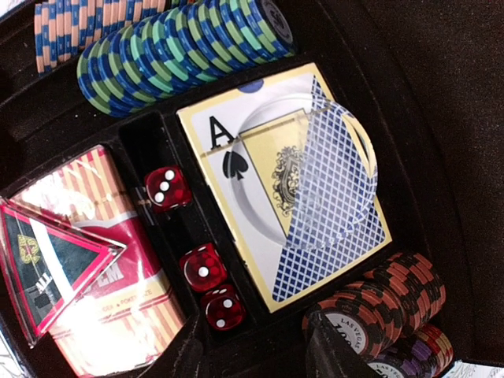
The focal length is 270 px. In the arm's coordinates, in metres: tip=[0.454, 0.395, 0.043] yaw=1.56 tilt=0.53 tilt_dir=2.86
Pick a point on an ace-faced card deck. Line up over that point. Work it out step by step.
Ace-faced card deck: at (253, 163)
Where the gripper would land: (253, 315)
Error right in the picture ~ 0.000 m
Error up in the picture ~ 0.061 m
Picture right, in the arm's axes = (cos(yaw), sin(yaw)) = (cos(1.56), sin(1.56)) = (0.011, 1.000)
Picture up, in the arm's axes = (-sin(yaw), cos(yaw)) = (-1.000, 0.011)
Move = error right * picture right + error up * picture up = 0.000 * (0.011, 1.000) + 0.061 * (-1.000, 0.011) = (-0.061, 0.001) m
Target = tip + move = (0.454, 0.395) + (-0.061, 0.001) = (0.393, 0.396) m
Length of the move = sqrt((-0.061)**2 + 0.001**2) = 0.061 m
Lined up already (within 0.02 m)? 0.061 >= 0.02, so no
